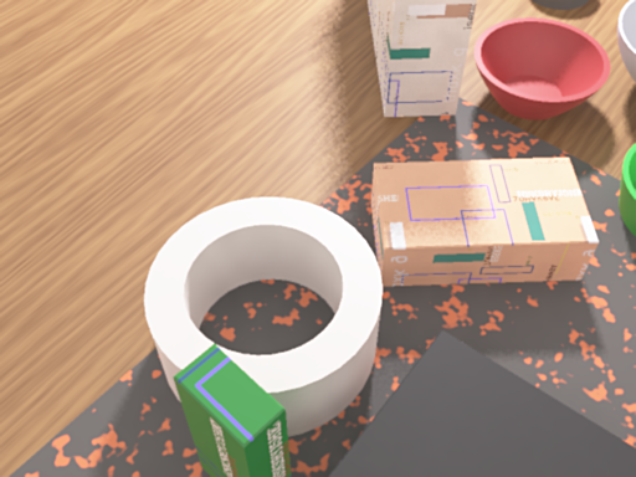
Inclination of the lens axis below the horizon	51 degrees
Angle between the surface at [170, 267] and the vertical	90 degrees
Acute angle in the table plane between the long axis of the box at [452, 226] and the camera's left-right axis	2 degrees
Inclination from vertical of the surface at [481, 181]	90 degrees
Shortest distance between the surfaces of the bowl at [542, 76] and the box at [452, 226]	4.9 centimetres
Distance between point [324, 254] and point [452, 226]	7.2 centimetres
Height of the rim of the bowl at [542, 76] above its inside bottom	3.1 centimetres
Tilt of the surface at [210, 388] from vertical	90 degrees
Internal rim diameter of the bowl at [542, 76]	7.9 centimetres
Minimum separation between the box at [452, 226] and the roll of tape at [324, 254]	1.2 centimetres
